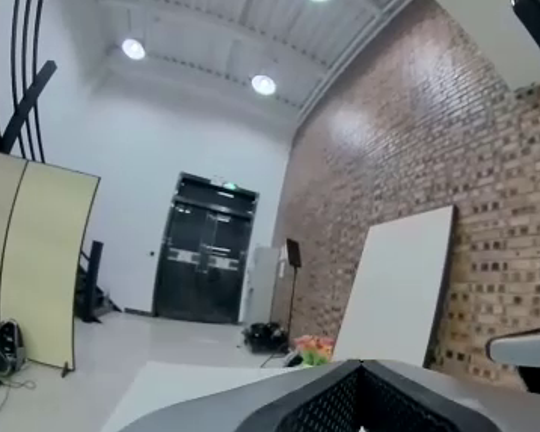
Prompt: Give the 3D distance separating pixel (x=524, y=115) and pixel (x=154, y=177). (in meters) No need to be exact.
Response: The direct distance between pixel (x=524, y=115) and pixel (x=154, y=177) works out to 6.29 meters.

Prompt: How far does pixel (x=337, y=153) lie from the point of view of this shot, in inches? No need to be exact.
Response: Pixel (x=337, y=153) is at a depth of 132 inches.

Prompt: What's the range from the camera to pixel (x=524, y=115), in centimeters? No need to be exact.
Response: Pixel (x=524, y=115) is at a depth of 78 centimeters.

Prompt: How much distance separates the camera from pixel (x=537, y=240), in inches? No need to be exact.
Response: The range from the camera to pixel (x=537, y=240) is 24 inches.

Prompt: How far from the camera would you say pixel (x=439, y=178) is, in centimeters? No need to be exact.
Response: The camera is separated from pixel (x=439, y=178) by 136 centimeters.

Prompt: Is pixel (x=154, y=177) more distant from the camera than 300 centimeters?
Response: Yes.

